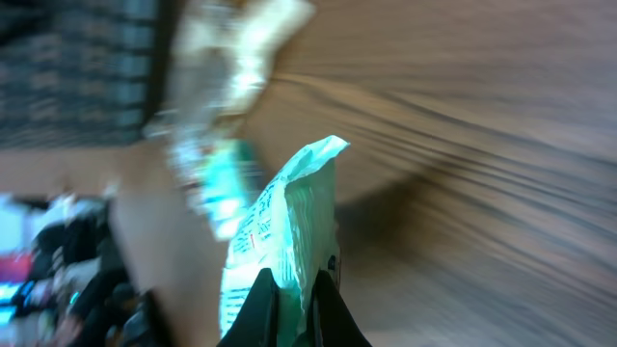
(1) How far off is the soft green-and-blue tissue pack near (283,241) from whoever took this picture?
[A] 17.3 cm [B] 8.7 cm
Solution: [B] 8.7 cm
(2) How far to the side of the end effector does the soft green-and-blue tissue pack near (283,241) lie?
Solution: 0.6 cm left.
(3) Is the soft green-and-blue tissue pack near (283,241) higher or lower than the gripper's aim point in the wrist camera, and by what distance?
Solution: 1.8 cm up.
